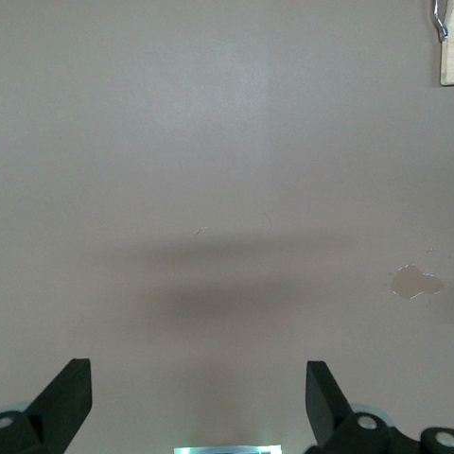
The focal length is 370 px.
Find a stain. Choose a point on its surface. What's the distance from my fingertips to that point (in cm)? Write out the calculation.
Where the fingertips would meet: at (200, 369), depth ≈ 16.4 cm
Stain: at (410, 283), depth ≈ 59.7 cm
Ahead = object depth - fingertip depth = 59.7 - 16.4 = 43.3 cm
Right of the fingertips ≈ 31.8 cm
Down from the fingertips ≈ 2.3 cm
Total distance = sqrt(ahead^2 + right^2 + down^2) = sqrt(43.3^2 + 31.8^2 + 2.3^2) = 53.8 cm
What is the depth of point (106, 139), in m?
0.560
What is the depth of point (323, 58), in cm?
53.4
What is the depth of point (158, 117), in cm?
55.2
